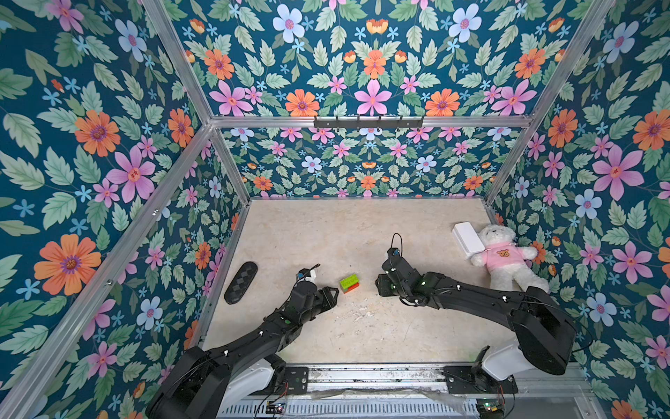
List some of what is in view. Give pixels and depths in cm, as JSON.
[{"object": "white rectangular box", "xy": [467, 236], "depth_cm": 103.4}, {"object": "black oval remote pad", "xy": [247, 271], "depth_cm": 95.1}]
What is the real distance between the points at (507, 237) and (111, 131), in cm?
123.9
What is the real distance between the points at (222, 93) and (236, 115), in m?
0.080
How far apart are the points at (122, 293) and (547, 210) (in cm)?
130.2
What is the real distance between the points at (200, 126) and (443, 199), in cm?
106.5
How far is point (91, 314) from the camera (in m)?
0.510
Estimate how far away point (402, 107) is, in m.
0.921
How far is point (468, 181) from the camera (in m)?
1.192
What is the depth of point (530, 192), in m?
0.997
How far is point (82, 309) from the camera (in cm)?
49.8
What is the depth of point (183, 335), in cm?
84.0
